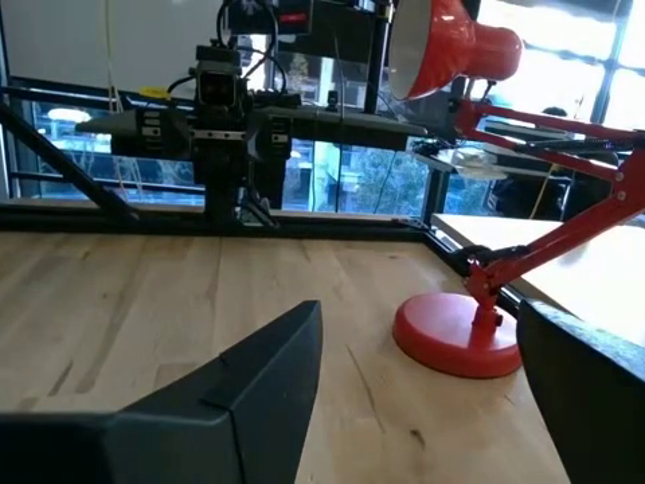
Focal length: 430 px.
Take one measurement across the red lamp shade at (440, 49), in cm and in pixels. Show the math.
Actual size ≈ 14.4 cm
Edges: (390, 49), (522, 49)
Size in pixels = 522 - 390 = 132 px
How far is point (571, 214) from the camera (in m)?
1.428
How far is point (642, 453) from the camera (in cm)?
6.2
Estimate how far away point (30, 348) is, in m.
0.381
